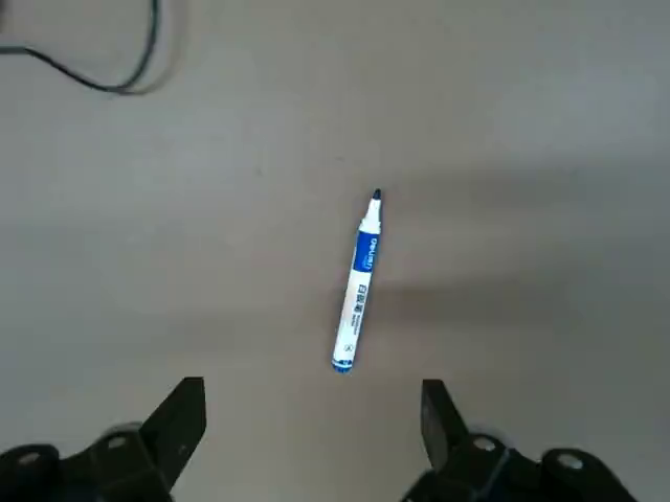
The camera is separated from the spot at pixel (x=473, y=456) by 9.3 cm.
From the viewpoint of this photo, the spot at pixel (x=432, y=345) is 30.4 cm away.
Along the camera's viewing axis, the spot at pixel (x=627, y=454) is 31.4 cm out.
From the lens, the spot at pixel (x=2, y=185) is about 29.8 cm away.
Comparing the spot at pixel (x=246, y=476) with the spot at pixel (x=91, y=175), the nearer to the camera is the spot at pixel (x=91, y=175).
